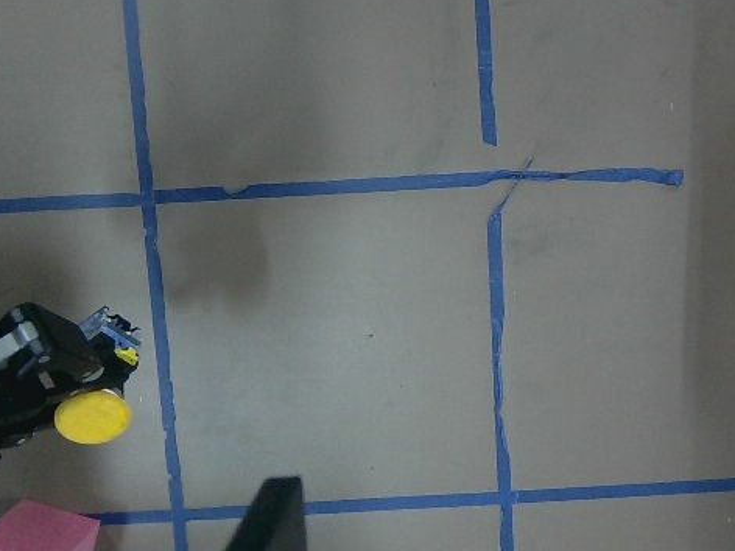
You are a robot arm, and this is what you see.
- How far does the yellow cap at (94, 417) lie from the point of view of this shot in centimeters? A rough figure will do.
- About 39 cm.
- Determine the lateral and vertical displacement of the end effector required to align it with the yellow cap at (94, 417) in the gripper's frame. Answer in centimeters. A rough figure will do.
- Left: 22 cm, then down: 7 cm.
